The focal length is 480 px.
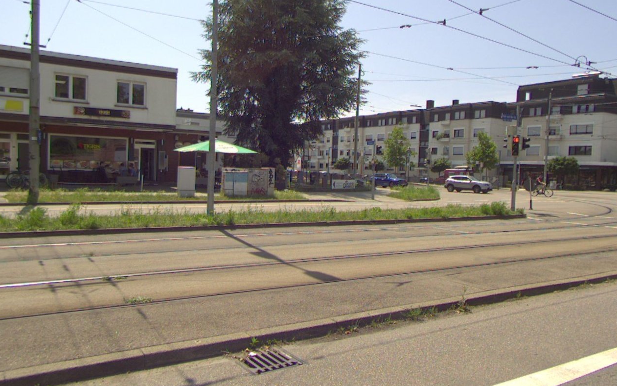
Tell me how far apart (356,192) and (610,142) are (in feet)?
181

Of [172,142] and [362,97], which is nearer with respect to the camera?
[172,142]

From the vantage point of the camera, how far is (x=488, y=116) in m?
76.7

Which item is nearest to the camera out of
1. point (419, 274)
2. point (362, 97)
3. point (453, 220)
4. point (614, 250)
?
point (419, 274)

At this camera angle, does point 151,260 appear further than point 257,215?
No

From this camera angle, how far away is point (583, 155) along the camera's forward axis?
68996 millimetres

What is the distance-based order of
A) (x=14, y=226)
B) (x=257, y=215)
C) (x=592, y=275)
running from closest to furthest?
(x=592, y=275) → (x=14, y=226) → (x=257, y=215)

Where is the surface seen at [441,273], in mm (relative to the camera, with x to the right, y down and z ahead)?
(1973, 1147, 7429)

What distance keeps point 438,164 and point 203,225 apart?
7279cm

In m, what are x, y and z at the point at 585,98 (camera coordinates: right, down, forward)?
(37.30, -12.30, 68.67)

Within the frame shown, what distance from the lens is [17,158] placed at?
2608 centimetres

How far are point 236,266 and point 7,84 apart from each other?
25818mm

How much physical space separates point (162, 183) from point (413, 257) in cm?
2159

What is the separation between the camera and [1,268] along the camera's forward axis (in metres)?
6.19

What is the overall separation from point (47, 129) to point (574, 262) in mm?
26394

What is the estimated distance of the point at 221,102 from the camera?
3787 cm

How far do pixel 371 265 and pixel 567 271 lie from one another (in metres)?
3.10

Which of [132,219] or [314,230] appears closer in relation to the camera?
[132,219]

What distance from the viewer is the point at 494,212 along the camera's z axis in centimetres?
1830

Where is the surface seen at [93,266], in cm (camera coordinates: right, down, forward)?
(-307, 101, 666)

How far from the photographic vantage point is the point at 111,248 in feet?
26.8

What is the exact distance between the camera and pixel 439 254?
8.96m

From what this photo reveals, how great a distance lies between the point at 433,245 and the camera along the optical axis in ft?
33.7
